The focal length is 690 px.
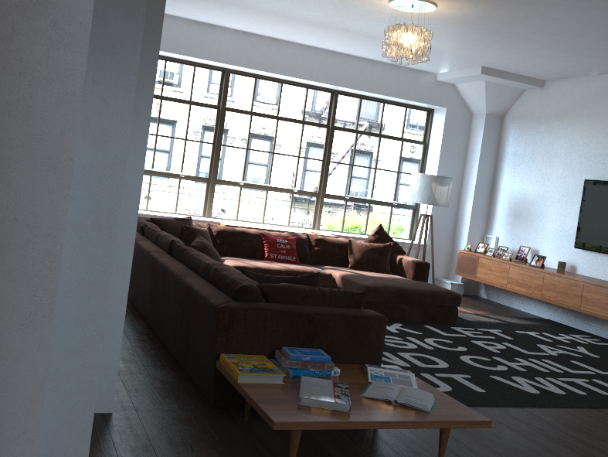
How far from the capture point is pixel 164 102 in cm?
842

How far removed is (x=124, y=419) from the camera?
3.31 meters

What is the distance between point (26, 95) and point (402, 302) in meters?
5.91

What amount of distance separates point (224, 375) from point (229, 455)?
46 cm

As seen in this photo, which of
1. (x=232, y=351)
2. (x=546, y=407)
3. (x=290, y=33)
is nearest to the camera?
(x=232, y=351)

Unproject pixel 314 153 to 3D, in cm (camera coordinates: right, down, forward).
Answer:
(15, -102, 930)

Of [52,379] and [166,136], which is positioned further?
[166,136]

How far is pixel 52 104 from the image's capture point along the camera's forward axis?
1303 millimetres

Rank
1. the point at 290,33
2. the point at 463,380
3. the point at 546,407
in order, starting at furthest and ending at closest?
the point at 290,33, the point at 463,380, the point at 546,407

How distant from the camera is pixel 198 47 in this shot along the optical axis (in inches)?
321

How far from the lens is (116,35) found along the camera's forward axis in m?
2.55

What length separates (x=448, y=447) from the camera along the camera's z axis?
3.61 m

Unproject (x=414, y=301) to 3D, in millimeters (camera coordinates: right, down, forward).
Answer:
(1107, 727, 6945)

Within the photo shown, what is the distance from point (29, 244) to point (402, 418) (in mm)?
2182

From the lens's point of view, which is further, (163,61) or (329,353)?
(163,61)

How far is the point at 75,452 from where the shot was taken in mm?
2674

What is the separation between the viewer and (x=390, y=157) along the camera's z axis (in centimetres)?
977

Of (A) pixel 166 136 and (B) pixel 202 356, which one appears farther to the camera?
(A) pixel 166 136

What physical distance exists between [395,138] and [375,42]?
2.04 meters

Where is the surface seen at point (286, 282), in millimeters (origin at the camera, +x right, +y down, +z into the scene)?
(-111, 334, 4247)

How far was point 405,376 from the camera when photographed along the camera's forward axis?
372 cm

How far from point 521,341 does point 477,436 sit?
3187 mm

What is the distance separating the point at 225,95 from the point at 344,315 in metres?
5.38
